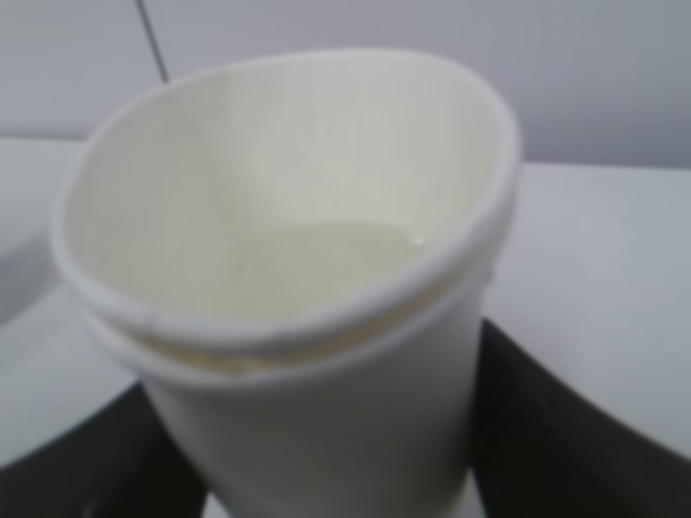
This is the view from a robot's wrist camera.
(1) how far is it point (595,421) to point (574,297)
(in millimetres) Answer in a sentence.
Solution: The distance of point (595,421) from point (574,297) is about 160 millimetres.
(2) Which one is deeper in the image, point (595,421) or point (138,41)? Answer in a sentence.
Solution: Between point (138,41) and point (595,421), the greater distance from the camera belongs to point (138,41).
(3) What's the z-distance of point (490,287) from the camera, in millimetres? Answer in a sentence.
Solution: Relative to the camera, point (490,287) sits at a depth of 236 millimetres.
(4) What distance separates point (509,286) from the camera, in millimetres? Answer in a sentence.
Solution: The z-distance from the camera to point (509,286) is 235 millimetres.
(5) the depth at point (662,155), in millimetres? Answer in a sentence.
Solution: The estimated depth of point (662,155) from the camera is 318 millimetres.
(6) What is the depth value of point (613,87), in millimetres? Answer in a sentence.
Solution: Relative to the camera, point (613,87) sits at a depth of 307 millimetres.
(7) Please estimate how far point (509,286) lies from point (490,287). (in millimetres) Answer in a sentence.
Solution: The distance from point (509,286) to point (490,287) is 8 millimetres.
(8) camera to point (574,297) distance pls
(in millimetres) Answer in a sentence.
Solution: The camera sees point (574,297) at a depth of 223 millimetres.
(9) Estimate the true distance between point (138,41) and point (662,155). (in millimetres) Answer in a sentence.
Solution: The real-world distance between point (138,41) and point (662,155) is approximately 377 millimetres.
